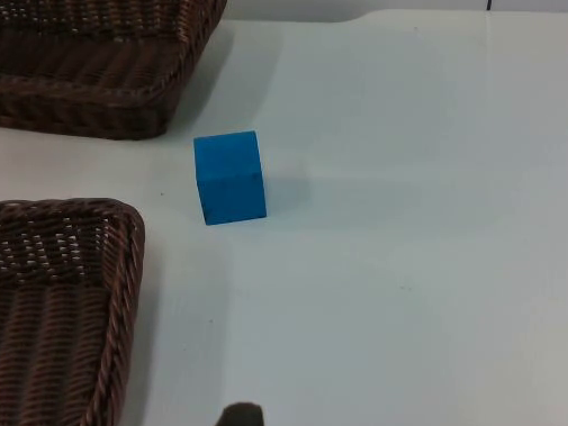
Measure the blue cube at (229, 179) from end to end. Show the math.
Actual span ≈ 6.7 cm
Edges: (223, 135), (236, 222)
Span in pixels = √((236 - 223)² + (222 - 135)²) = 88 px
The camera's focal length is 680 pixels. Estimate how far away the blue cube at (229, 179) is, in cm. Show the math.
Distance from the camera = focal length · actual span / span in pixels = 680 · 6.7 / 88 = 51.8 cm
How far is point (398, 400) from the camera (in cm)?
42.9
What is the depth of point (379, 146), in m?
0.586
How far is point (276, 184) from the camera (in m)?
0.562
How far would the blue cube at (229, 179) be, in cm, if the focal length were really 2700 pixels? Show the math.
Distance from the camera = focal length · actual span / span in pixels = 2700 · 6.7 / 88 = 205.6 cm
